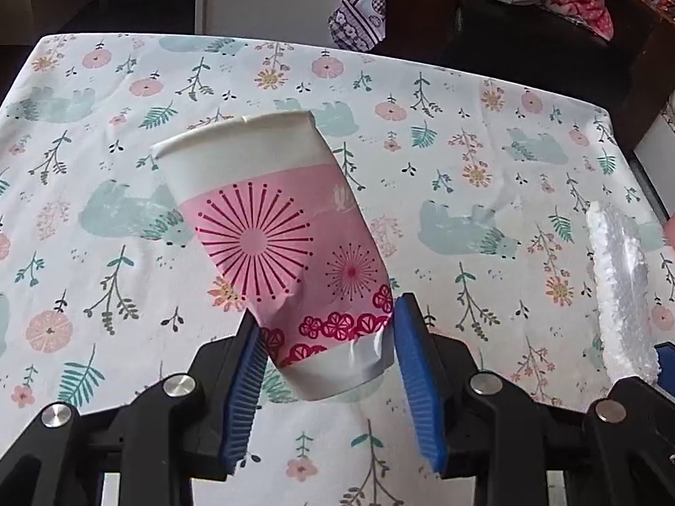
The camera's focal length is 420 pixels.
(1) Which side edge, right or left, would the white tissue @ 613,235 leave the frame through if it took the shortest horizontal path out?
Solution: right
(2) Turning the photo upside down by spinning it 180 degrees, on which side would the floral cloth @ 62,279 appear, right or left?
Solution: right
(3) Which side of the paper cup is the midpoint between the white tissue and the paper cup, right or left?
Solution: right
